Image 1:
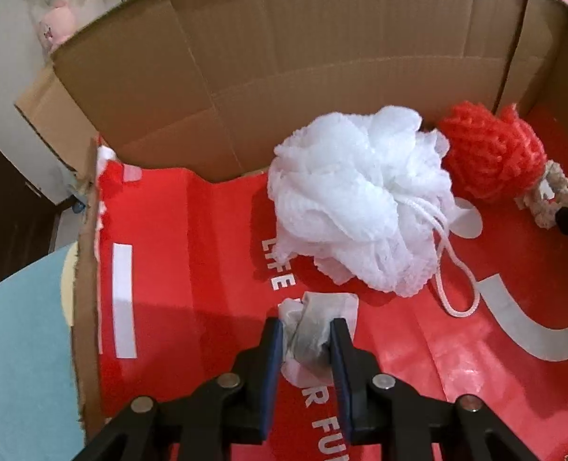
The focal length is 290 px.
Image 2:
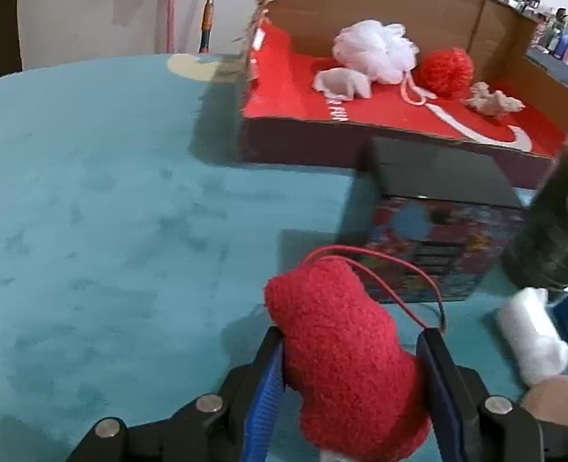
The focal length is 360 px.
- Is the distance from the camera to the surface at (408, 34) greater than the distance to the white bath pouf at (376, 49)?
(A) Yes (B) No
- (A) Yes
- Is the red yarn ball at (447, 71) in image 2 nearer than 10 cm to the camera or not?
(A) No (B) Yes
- (A) No
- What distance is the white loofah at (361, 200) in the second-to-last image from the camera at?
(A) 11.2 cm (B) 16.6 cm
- (A) 11.2 cm
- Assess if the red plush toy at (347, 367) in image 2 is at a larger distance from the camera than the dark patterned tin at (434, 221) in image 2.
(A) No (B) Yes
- (A) No
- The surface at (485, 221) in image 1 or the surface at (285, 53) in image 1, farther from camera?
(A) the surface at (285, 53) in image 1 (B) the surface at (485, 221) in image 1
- (B) the surface at (485, 221) in image 1
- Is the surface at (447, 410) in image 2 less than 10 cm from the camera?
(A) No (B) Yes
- (B) Yes
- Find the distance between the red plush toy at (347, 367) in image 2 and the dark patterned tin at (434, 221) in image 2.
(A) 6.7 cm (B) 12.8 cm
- (A) 6.7 cm
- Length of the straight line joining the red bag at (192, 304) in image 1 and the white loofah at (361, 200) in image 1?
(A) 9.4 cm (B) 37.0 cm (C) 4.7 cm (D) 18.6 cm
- (A) 9.4 cm
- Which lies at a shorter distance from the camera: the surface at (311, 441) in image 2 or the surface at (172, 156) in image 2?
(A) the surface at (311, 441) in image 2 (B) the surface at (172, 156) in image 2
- (A) the surface at (311, 441) in image 2
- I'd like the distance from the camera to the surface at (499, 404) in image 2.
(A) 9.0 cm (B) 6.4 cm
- (B) 6.4 cm
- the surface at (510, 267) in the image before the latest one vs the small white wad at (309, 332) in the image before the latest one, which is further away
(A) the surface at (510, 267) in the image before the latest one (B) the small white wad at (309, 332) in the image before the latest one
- (A) the surface at (510, 267) in the image before the latest one
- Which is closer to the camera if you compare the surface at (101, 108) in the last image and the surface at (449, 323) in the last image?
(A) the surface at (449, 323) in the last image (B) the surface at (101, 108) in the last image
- (A) the surface at (449, 323) in the last image
